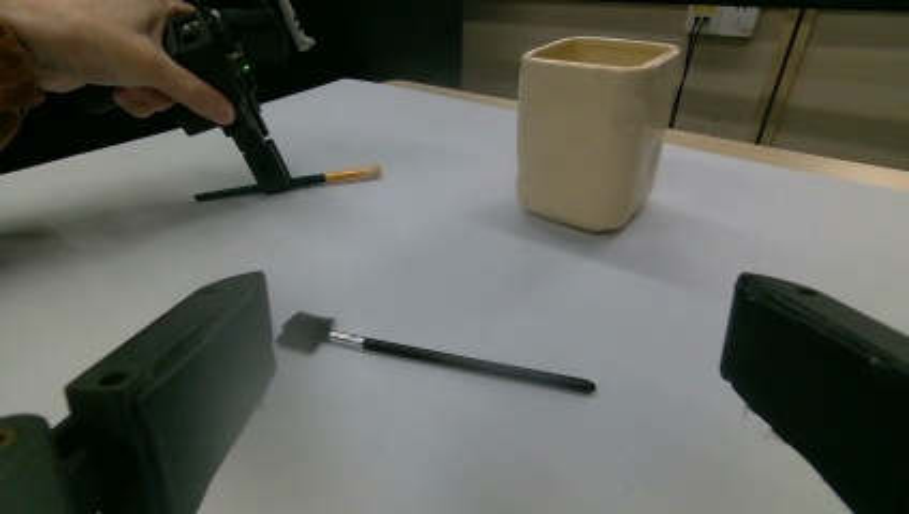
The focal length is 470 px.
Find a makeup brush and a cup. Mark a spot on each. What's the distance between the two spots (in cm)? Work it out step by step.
Makeup brush: at (307, 328), depth ≈ 25.5 cm
Cup: at (597, 80), depth ≈ 26.2 cm
Gap across the image ≈ 21.2 cm
Depth gap = 26.2 - 25.5 = 0.7 cm
Straight-line distance = √(gap across the image² + depth gap²) = √(21.2² + 0.7²) = 21.2 cm
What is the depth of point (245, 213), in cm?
37.0
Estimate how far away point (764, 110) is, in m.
1.306
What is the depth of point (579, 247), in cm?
31.1
